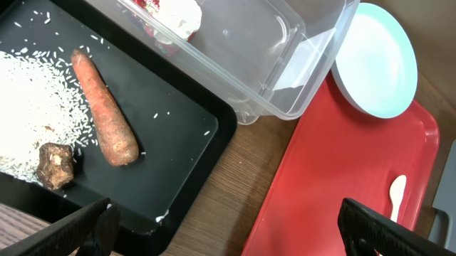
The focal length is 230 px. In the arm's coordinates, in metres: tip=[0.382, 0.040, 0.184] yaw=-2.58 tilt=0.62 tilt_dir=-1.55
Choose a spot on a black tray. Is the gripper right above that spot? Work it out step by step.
Black tray: pixel (154, 185)
Where the gripper would land: (171, 165)
Gap right in the image ≈ -0.018 m
Gap up in the image ≈ -0.023 m
Image right, in the arm's axes = (cos(yaw), sin(yaw)) = (cos(-2.58), sin(-2.58)) = (-0.846, -0.533)
Image up, in the arm's axes = (-sin(yaw), cos(yaw)) = (0.533, -0.846)
Move = gap right × image right + gap up × image up = -0.018 × (-0.846, -0.533) + (-0.023) × (0.533, -0.846) = (0.003, 0.029) m
Target = tip + move = (0.382, 0.040) + (0.003, 0.029) = (0.385, 0.069) m
Length of the move = √(0.003² + 0.029²) = 0.029 m
Lined up (within 0.02 m)? 0.029 ≥ 0.02, so no
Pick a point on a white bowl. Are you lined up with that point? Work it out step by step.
White bowl: pixel (374, 70)
Where the gripper would land: (171, 165)
Gap right in the image ≈ 0.329 m
Gap up in the image ≈ 0.155 m
Image right, in the arm's axes = (cos(yaw), sin(yaw)) = (cos(-2.58), sin(-2.58)) = (-0.846, -0.533)
Image up, in the arm's axes = (-sin(yaw), cos(yaw)) = (0.533, -0.846)
Move = gap right × image right + gap up × image up = 0.329 × (-0.846, -0.533) + 0.155 × (0.533, -0.846) = (-0.196, -0.306) m
Target = tip + move = (0.382, 0.040) + (-0.196, -0.306) = (0.186, -0.266) m
Length of the move = √((-0.196)² + (-0.306)²) = 0.363 m
Lined up (within 0.02 m)? 0.363 ≥ 0.02, so no
